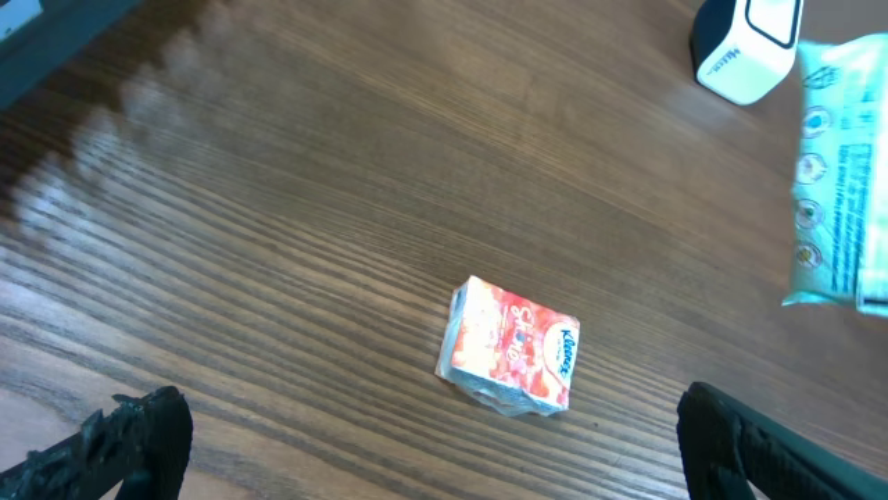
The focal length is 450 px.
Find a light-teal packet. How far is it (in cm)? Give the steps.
Pixel: (840, 188)
Edge pixels: (835, 46), (835, 302)
Apparent span = 302 - 46 = 256 px
Actual span ≈ 10.2 cm
Distance = focal length · actual span / apparent span = 450 · 10.2 / 256 = 17.9 cm
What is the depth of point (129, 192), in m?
0.226
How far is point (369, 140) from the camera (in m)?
0.295
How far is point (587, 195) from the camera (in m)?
0.355
